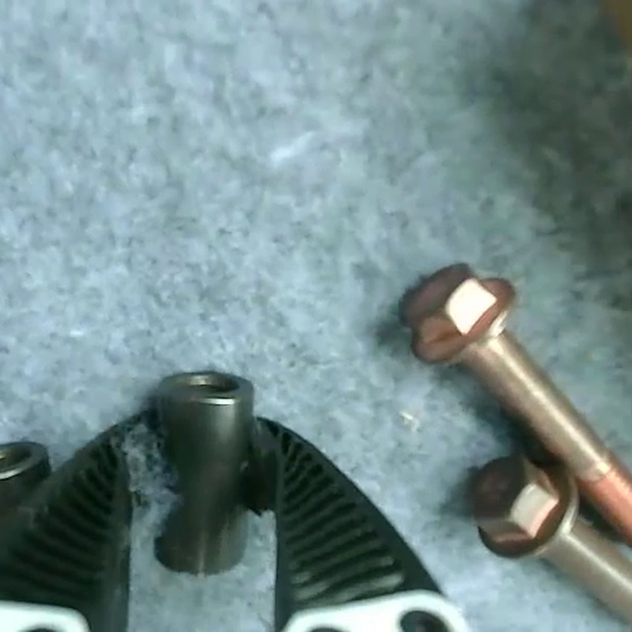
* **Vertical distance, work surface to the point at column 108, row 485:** 2.0 cm
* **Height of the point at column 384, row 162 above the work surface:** 0.0 cm
